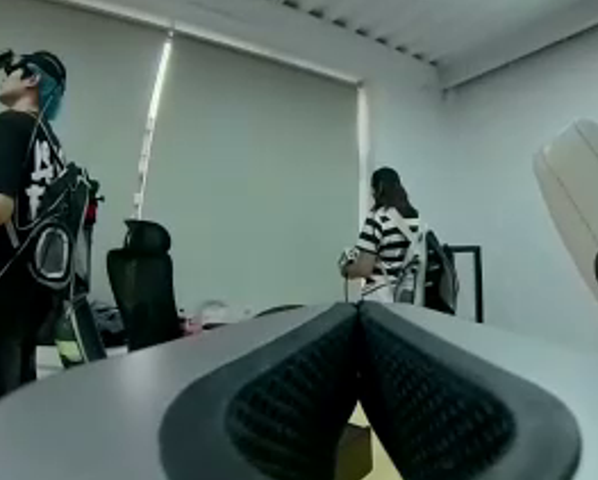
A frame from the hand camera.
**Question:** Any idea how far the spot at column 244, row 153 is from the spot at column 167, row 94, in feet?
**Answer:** 2.5 ft or so.

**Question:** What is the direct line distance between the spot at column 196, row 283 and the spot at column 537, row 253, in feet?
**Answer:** About 9.4 ft, straight-line.

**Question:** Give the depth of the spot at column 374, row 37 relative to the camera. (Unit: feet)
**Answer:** The depth is 9.4 ft.

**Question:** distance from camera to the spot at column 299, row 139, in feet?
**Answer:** The camera is 9.5 ft from the spot at column 299, row 139.

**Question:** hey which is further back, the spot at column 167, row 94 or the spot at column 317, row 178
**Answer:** The spot at column 317, row 178, I'd say.

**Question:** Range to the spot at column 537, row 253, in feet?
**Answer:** The depth is 8.8 ft.

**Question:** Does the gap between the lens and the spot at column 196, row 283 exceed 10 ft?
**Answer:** no

